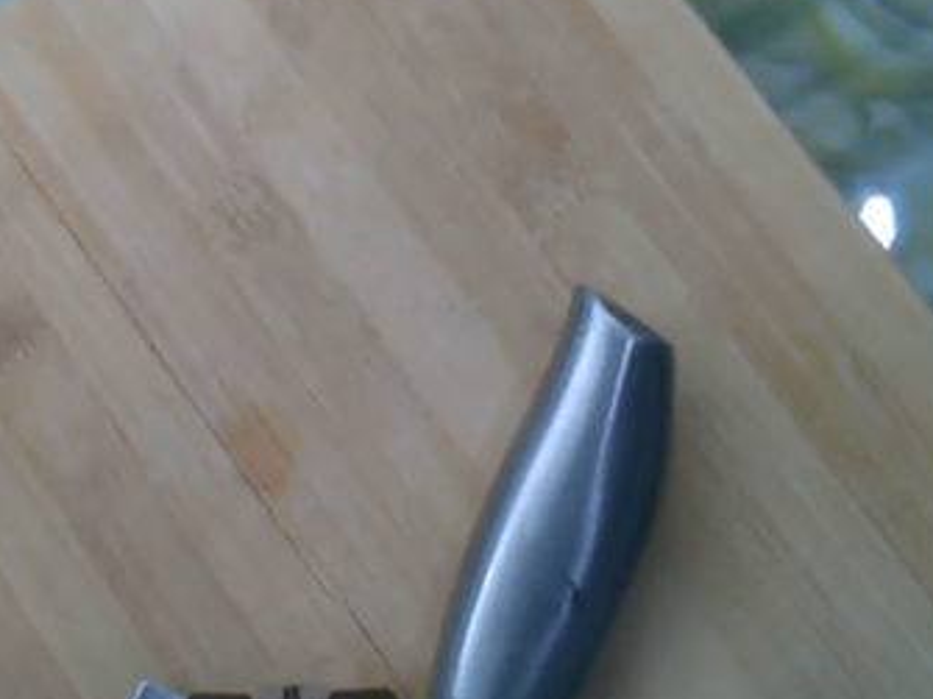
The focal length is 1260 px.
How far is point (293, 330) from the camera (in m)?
0.288
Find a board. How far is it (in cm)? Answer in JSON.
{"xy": [110, 316], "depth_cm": 29.7}
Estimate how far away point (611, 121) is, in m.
0.279
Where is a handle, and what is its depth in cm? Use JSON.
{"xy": [577, 483], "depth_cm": 25.0}
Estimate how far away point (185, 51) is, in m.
0.300
